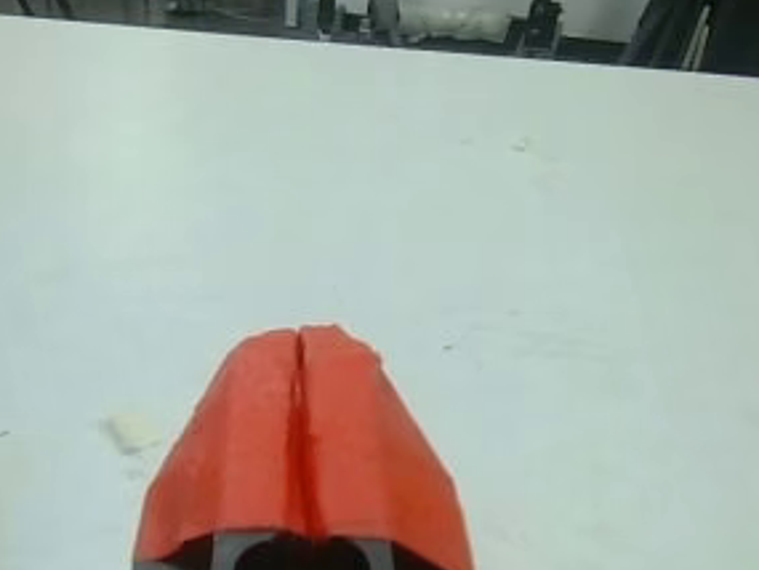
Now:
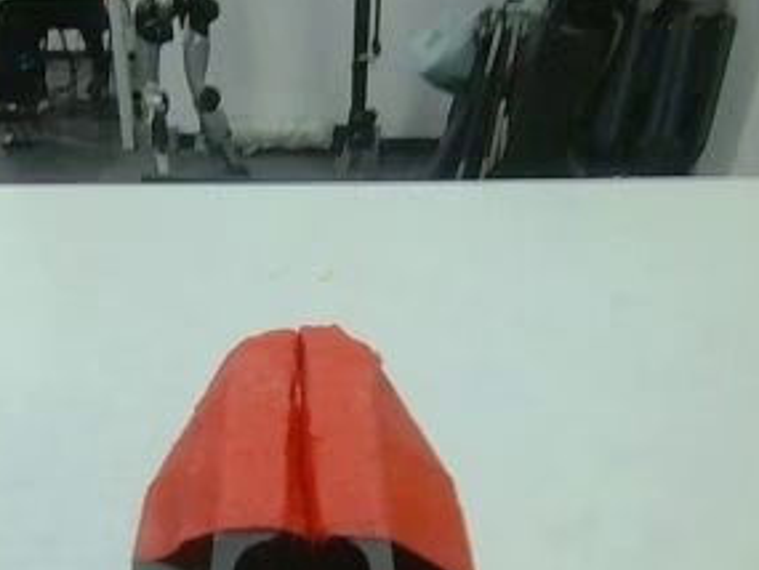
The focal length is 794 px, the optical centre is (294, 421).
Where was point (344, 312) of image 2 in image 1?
[511, 189]
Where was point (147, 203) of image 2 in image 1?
[317, 64]
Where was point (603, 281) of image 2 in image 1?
out of view
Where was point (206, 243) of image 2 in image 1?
[374, 108]
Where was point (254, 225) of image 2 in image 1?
[425, 95]
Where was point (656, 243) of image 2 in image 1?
out of view
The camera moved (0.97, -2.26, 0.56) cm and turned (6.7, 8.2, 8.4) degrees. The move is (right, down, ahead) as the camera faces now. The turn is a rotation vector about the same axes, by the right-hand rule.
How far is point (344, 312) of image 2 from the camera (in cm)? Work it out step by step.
Same point in image 1: (511, 189)
Lens distortion: small
With the camera's turn undone = (511, 189) rotated by (-6.7, -8.2, -8.4) degrees = (361, 272)
Shift in y = 272 − 312 = -40 px
Pixels from centre = 272 − 421 = -149 px
Depth = (focal length × move down − pixels from centre × move ahead) / shift = (794 × (-2.26) − (-149) × 0.56) / (-40) = (-1794.44 − (-83.44)) / (-40) = -1711 / (-40) = 42.8 cm
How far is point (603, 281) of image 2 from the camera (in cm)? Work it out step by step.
Same point in image 1: out of view, so can't triangulate
Depth ≈ 45.9 cm
